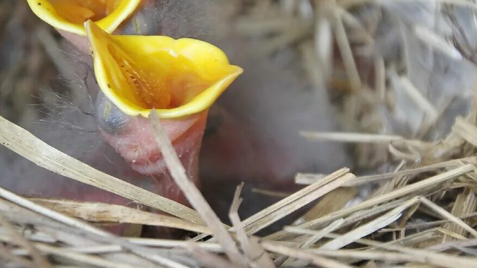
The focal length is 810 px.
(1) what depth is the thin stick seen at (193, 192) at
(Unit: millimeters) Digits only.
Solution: 75
